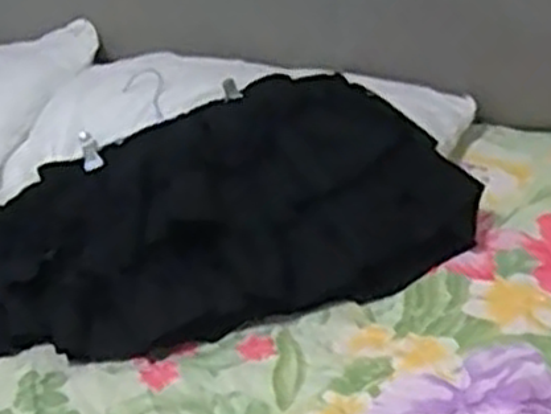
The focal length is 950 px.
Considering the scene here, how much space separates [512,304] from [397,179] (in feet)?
0.54

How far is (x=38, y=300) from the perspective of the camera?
917 millimetres

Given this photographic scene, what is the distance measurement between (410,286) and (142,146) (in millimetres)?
344

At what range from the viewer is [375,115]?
95.3 cm

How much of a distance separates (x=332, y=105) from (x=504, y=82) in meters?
0.32

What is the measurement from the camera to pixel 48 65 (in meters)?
1.22

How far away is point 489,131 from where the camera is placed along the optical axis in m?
1.18

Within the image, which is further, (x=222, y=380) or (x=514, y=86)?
(x=514, y=86)

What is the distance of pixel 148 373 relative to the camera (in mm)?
877

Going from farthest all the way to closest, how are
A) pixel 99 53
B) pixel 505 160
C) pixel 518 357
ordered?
pixel 99 53, pixel 505 160, pixel 518 357

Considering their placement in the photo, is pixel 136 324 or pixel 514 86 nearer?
pixel 136 324

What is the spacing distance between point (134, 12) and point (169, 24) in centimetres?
5.2

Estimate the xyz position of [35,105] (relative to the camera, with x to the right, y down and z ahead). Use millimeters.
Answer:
(-298, -126, 1171)

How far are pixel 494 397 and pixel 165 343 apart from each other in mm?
303

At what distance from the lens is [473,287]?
940mm

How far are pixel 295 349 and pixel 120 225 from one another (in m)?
0.22

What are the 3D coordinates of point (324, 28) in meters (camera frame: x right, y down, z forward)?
(0.060, -0.221, 1.207)

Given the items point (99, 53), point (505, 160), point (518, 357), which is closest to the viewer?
point (518, 357)

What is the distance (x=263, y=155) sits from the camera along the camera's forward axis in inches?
37.58

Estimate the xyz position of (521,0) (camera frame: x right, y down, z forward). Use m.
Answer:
(0.287, -0.241, 1.152)

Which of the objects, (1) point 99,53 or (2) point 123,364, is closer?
(2) point 123,364

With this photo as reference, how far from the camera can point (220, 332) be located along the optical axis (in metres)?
0.91

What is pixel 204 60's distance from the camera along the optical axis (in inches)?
46.84
